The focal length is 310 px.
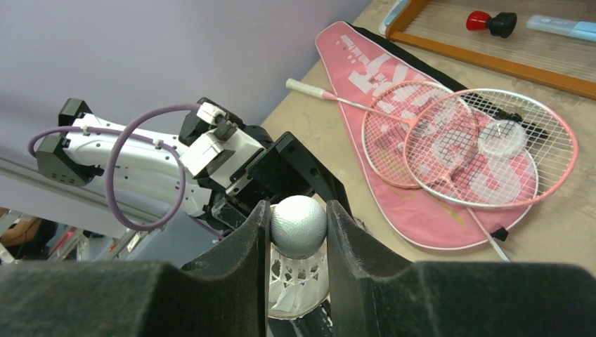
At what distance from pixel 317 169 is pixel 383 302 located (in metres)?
0.261

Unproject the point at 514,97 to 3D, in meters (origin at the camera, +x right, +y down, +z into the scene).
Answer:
(0.349, -0.126, 0.498)

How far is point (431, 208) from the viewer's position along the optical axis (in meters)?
0.492

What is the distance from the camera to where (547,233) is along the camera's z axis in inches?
15.83

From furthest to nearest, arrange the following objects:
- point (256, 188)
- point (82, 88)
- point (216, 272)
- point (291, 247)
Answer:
point (82, 88), point (256, 188), point (291, 247), point (216, 272)

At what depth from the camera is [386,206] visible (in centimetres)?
54.4

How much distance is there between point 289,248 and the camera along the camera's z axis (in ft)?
0.411

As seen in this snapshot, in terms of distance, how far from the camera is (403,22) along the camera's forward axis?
70.2 centimetres

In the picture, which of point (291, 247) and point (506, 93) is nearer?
point (291, 247)

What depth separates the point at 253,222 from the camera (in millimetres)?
109

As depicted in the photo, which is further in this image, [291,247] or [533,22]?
[533,22]

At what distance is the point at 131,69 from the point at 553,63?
82.0 centimetres

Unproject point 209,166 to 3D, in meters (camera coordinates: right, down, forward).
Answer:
(-0.087, -0.006, 0.280)

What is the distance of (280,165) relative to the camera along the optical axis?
0.316 meters

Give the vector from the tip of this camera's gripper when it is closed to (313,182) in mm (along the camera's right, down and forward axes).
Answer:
(11, -6, 160)

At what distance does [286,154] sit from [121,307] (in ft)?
0.884

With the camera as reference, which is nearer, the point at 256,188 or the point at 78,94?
the point at 256,188

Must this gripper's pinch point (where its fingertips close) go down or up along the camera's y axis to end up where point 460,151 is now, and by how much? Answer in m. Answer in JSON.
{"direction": "up", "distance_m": 0.052}

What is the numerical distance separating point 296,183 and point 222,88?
56.8 centimetres

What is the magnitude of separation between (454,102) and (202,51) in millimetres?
576

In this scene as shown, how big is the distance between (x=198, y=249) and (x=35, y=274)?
33.40 inches

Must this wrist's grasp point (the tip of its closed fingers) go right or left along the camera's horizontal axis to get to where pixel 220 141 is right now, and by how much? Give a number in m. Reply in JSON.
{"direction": "left", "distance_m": 0.075}

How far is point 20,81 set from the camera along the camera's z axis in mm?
604

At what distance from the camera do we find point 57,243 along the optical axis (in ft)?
4.817

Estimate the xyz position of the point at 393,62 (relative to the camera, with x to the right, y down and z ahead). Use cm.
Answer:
(19.6, -24.4, 66.6)

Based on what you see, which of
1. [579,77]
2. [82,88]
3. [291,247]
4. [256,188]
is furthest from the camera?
[82,88]

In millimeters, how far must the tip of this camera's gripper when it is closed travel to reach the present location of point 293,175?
180
